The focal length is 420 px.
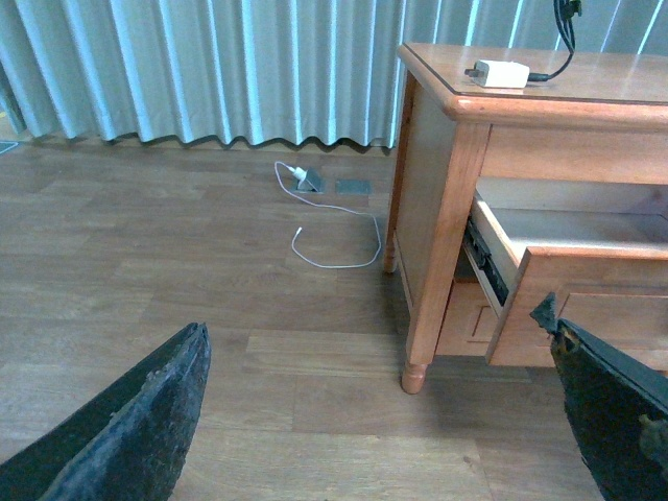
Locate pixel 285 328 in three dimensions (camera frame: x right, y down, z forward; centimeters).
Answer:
(-10.1, 14.9, 86.5)

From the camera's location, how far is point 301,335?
0.848 meters

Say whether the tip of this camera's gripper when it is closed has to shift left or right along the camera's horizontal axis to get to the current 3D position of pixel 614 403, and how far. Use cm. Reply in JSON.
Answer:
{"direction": "right", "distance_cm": 4.3}

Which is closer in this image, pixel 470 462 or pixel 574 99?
pixel 574 99

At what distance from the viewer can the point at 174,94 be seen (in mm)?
1574

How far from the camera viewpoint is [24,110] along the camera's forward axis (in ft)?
5.378

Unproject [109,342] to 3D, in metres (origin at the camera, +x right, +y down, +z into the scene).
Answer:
(-0.443, 0.170, 0.815)

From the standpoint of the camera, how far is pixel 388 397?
28.44 inches

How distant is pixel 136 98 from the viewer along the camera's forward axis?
62.26 inches

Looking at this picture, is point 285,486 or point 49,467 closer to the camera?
point 49,467

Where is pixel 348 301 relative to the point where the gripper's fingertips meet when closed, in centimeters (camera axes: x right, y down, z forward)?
(2.2, 8.2, 83.9)

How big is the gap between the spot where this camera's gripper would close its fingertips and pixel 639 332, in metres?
0.399

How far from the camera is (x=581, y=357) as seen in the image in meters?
0.087

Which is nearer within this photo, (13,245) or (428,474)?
(428,474)

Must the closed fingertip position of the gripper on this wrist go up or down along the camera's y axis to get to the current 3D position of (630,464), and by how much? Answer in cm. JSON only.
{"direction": "down", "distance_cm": 2.0}

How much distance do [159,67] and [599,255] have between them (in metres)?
1.655

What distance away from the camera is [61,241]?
3.655 feet

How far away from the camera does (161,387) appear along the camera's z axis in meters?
0.075

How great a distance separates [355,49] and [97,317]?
124.6 centimetres

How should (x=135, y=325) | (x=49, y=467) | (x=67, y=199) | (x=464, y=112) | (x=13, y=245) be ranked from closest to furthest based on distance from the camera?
(x=49, y=467), (x=464, y=112), (x=135, y=325), (x=13, y=245), (x=67, y=199)

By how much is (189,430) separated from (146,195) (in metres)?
1.419

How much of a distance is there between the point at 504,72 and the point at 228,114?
138.0cm

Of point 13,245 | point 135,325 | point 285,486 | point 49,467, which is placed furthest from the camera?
point 13,245

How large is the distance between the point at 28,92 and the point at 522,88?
188.3cm

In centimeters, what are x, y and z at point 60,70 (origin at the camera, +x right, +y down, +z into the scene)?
(-104.0, -70.6, 156.5)

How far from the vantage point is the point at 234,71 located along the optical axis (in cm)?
153.9

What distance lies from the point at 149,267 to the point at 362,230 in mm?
578
